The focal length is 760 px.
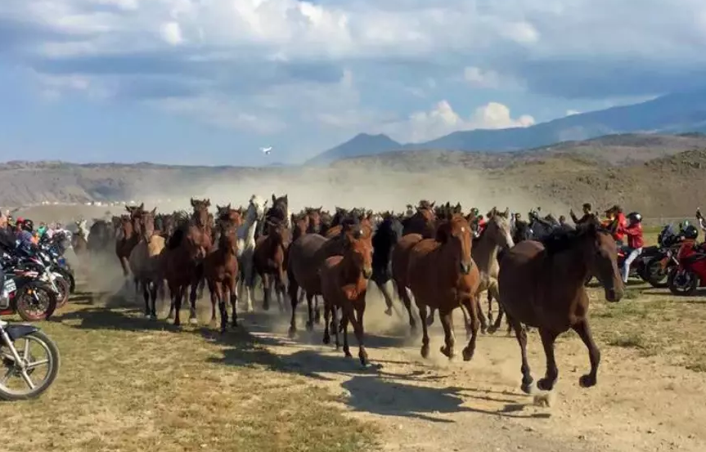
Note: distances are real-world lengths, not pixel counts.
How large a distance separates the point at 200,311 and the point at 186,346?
15.9ft

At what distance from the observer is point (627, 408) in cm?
923

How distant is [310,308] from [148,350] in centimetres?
336

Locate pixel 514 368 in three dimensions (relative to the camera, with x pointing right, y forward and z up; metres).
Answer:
(2.45, 11.49, -2.16)

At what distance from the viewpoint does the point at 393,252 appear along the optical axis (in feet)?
47.9

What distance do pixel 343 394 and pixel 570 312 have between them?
331 centimetres

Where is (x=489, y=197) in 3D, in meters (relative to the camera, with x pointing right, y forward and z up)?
(13.97, 76.78, 2.92)

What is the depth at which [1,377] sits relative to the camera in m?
10.1

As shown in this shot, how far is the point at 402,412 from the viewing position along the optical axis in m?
9.43

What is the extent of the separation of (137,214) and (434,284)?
39.5 feet

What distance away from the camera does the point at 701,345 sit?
12547 mm

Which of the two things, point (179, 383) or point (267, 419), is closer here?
point (267, 419)

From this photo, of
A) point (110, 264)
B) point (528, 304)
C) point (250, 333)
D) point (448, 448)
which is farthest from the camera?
point (110, 264)

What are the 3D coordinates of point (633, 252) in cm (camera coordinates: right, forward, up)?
(787, 2099, -76)

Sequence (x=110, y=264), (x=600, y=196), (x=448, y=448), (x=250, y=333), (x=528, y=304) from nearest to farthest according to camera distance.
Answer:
(x=448, y=448), (x=528, y=304), (x=250, y=333), (x=110, y=264), (x=600, y=196)

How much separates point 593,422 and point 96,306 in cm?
1503

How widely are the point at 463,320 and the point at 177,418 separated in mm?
8821

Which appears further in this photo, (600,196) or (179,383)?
(600,196)

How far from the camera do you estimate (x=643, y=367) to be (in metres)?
11.2

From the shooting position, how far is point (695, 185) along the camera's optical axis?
248 feet

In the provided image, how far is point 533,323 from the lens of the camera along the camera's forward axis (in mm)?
9689

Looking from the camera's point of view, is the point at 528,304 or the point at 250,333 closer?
the point at 528,304

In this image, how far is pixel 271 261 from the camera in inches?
680
